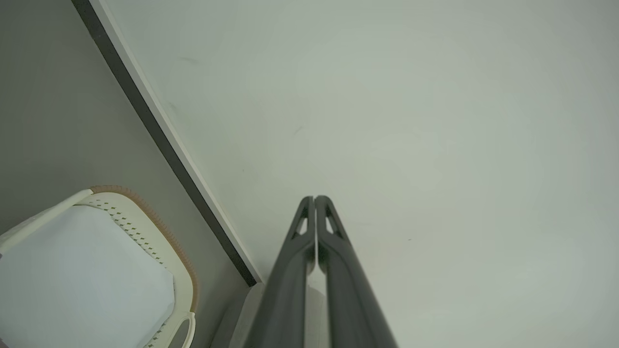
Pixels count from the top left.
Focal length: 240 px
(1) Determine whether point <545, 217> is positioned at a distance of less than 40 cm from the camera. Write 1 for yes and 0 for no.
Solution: 0
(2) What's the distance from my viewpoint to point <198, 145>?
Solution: 61.7 cm.
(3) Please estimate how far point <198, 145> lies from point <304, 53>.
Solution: 35.5 cm.
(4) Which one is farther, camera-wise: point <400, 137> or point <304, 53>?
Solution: Point <400, 137>.
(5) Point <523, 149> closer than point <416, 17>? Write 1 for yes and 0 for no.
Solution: 0
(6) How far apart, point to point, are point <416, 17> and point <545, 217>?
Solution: 63.8 cm.
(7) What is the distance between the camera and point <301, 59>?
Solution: 48.1 cm.
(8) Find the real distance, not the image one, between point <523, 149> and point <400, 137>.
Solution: 28.9 cm.
